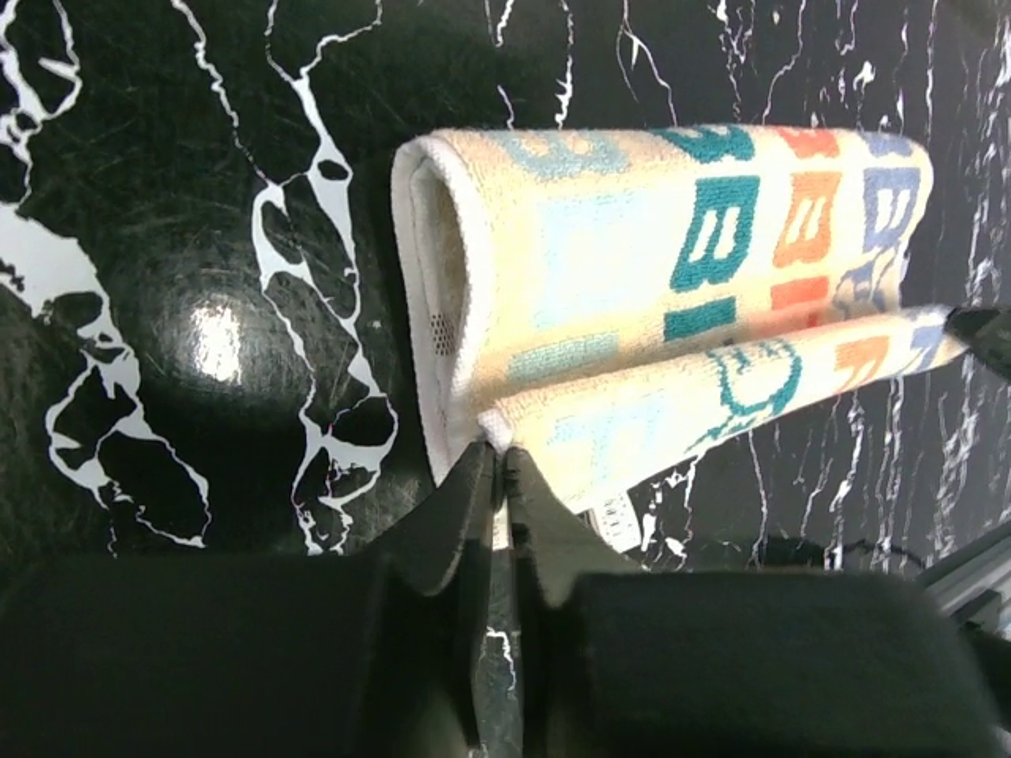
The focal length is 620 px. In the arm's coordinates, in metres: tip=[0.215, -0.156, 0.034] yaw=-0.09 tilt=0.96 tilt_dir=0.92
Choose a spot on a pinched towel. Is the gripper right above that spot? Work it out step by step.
Pinched towel: at (629, 299)
Going straight down, the gripper lands at: (500, 464)
Error right in the picture: about 0.049 m
Error up in the picture: about 0.042 m
Picture right, in the arm's axes = (cos(yaw), sin(yaw)) = (cos(-0.09), sin(-0.09)) = (0.996, -0.090)
Picture up, in the arm's axes = (-sin(yaw), cos(yaw)) = (0.090, 0.996)
Move = error right * picture right + error up * picture up = 0.049 * (0.996, -0.090) + 0.042 * (0.090, 0.996) = (0.053, 0.037) m
Target = tip + move = (0.215, -0.156) + (0.053, 0.037) = (0.268, -0.119) m
Length of the move = sqrt(0.053^2 + 0.037^2) = 0.065 m
Lined up (within 0.02 m)? 0.065 >= 0.02, so no
